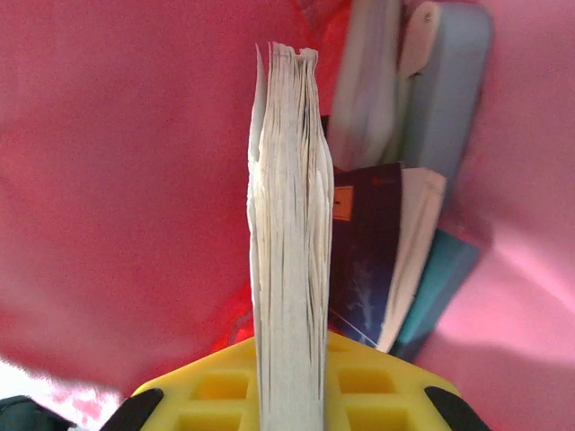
The spot at (435,234) closer than 0.4 m to the lens?
Yes.
depth of the spot at (393,282) relative to the spot at (302,238), how much more
Give it in metres.
Roughly 0.163 m.
Which one is more distant from the lens: the spot at (385,355) or the spot at (350,317)?
The spot at (350,317).
What distance is the spot at (521,228) from the camera at? Give it in metres.
Roughly 0.194 m.
From this vantage point, how far off is the spot at (425,238)? Give it in metres.
Roughly 0.221 m.
Q: distance between the spot at (385,355) and the spot at (350,317)? Give it in metres.
Roughly 0.189 m.
From the spot at (435,234), how far is the spot at (302,238)? Give it in metres.
Roughly 0.190 m.
